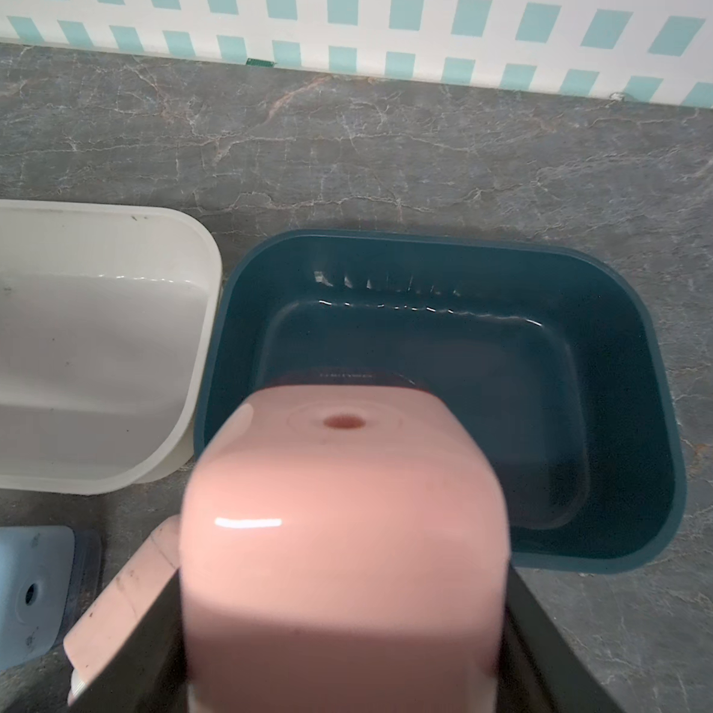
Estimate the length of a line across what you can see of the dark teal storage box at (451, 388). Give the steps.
True size: about 24.8 cm
Edge pixels: (213, 339), (678, 436)
Apparent size = sqrt((678 - 213)^2 + (436 - 339)^2) = 475 px
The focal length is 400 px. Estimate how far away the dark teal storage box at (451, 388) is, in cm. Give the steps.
Distance from the camera = focal length * true size / apparent size = 400 * 24.8 / 475 = 20.9 cm
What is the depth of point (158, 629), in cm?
7.1
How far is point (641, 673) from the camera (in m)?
0.221
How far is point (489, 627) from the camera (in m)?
0.069
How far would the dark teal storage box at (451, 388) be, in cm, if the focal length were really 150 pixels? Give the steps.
Distance from the camera = focal length * true size / apparent size = 150 * 24.8 / 475 = 7.8 cm
